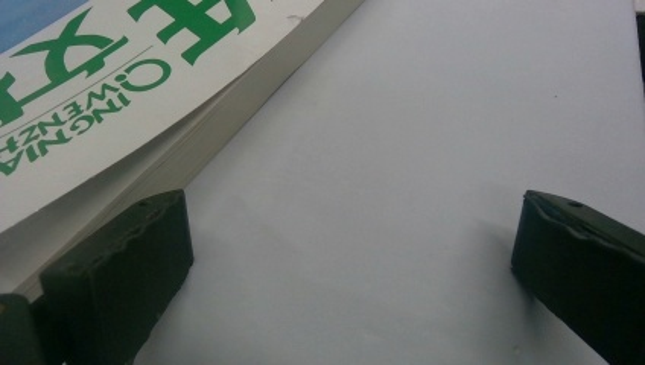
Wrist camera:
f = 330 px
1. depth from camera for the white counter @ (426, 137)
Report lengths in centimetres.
Approximately 12 centimetres.
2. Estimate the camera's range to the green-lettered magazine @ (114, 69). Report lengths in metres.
It's about 0.10 metres away.
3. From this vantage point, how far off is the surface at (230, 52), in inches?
Around 4 inches.
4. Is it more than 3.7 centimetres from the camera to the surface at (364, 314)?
yes
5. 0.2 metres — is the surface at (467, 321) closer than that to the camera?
yes
